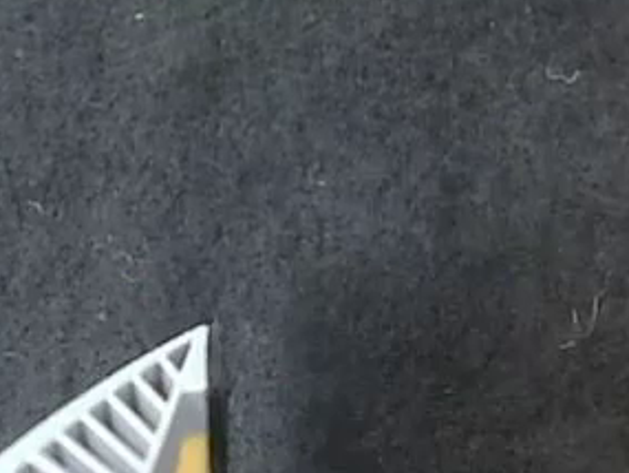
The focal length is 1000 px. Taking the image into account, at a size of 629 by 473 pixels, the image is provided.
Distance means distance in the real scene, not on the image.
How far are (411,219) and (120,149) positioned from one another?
4.4cm

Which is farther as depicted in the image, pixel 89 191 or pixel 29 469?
pixel 89 191

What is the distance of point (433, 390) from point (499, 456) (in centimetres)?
1.2

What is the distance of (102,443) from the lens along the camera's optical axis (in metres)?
0.11

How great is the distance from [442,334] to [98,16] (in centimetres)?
6.9

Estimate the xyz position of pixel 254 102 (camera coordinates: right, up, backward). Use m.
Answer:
(-0.009, 0.019, -0.143)

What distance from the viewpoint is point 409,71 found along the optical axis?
140mm

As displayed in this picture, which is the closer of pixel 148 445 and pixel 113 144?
pixel 148 445

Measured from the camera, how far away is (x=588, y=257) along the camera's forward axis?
134mm

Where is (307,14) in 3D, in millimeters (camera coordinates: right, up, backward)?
(-1, 32, -143)

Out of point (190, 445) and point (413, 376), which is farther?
point (413, 376)

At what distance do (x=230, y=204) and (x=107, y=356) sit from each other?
0.03 meters

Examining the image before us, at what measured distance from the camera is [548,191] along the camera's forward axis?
0.14 m

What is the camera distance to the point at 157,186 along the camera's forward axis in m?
0.14

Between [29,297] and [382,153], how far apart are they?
0.182ft

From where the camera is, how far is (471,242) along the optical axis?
137 millimetres

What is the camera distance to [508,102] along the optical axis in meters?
0.14

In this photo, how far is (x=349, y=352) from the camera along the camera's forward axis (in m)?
0.14

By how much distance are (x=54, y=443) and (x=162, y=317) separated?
3.9cm

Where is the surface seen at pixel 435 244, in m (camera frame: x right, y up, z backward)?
(0.017, -0.001, -0.138)

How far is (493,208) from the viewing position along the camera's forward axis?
137 millimetres
